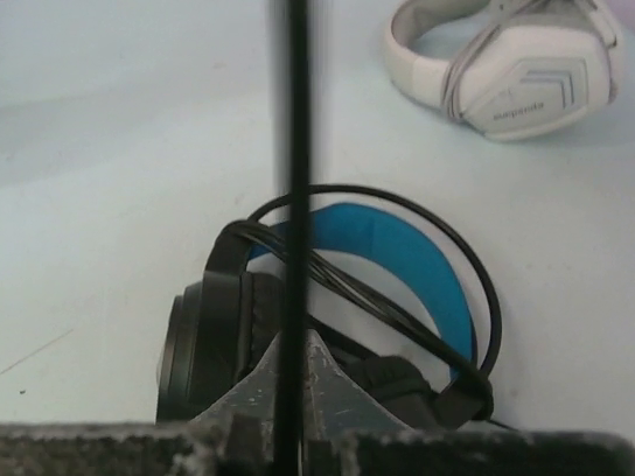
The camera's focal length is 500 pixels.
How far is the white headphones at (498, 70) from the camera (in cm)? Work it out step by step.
Actual span ≈ 18.7 cm
Endpoints: (389, 70), (622, 70)
Apparent span = 622 − 389 = 233 px
Distance = focal length × actual span / apparent span = 500 × 18.7 / 233 = 40.1 cm
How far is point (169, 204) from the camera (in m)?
0.379
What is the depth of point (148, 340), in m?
0.318
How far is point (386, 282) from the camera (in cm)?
35.0
